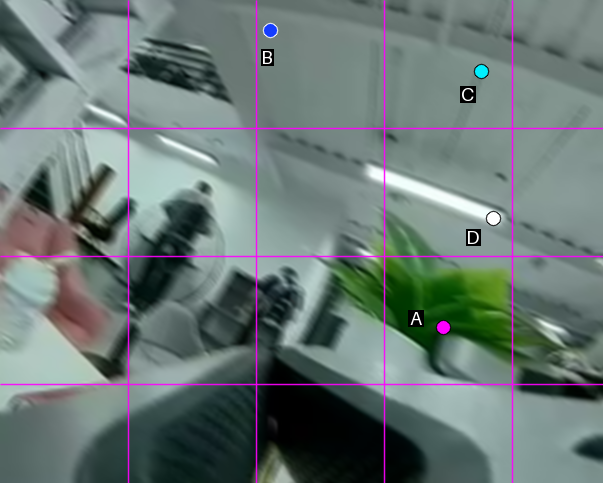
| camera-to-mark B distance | 236 centimeters |
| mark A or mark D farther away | Mark D |
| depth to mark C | 190 centimeters |
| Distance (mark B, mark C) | 160 centimeters |
